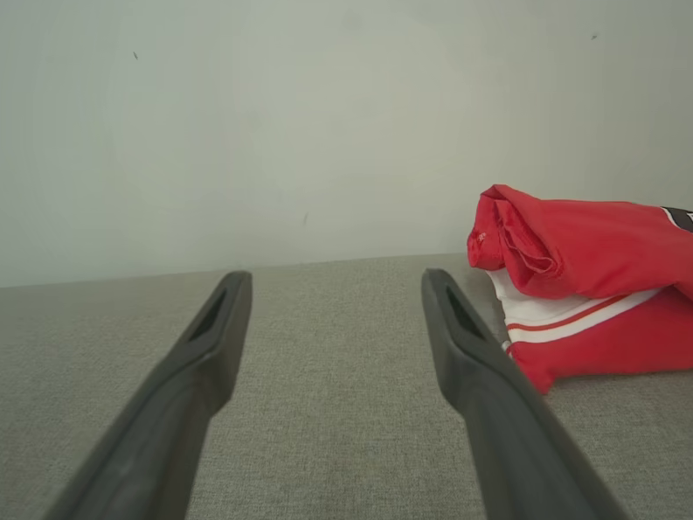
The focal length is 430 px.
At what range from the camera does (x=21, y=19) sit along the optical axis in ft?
1.475

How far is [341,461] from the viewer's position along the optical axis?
0.694ft

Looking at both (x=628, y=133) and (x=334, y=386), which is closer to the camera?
(x=334, y=386)

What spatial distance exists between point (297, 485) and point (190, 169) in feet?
1.309

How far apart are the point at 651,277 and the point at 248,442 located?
239mm

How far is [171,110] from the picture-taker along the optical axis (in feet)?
1.564

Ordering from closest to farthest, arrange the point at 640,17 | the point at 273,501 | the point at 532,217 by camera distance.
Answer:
the point at 273,501, the point at 532,217, the point at 640,17

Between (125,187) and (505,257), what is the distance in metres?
0.447

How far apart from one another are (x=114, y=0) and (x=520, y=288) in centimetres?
49.1

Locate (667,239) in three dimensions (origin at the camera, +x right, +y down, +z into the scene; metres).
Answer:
(0.199, -0.012, 0.261)

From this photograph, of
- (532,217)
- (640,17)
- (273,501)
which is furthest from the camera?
(640,17)

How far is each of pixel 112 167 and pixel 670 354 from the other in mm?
556

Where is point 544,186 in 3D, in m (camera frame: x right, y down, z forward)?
(0.226, -0.084, 0.485)

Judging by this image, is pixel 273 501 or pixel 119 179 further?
pixel 119 179

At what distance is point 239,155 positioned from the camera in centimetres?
49.2

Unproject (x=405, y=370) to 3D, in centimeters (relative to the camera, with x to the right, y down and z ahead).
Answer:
(3.7, 6.8, 27.1)

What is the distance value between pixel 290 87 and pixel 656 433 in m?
0.426

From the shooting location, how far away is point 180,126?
0.483m

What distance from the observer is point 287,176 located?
1.634ft

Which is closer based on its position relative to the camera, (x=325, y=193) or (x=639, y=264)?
(x=639, y=264)

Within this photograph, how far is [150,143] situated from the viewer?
492 mm

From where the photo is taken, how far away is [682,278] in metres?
0.239

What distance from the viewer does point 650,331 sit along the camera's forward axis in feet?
0.801
